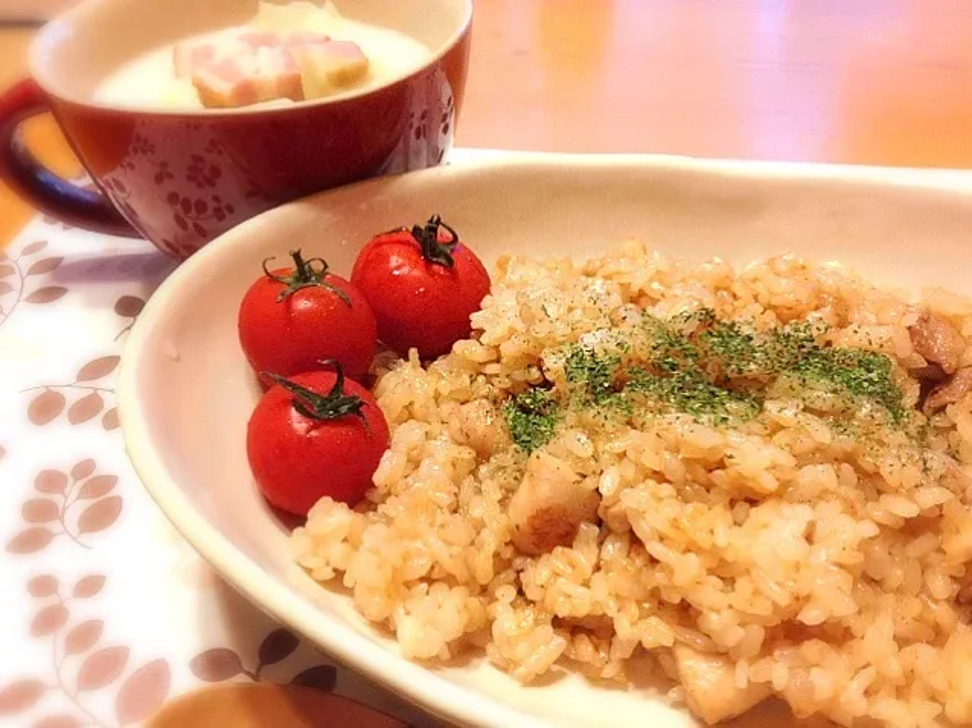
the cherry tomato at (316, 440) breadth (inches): 1.1
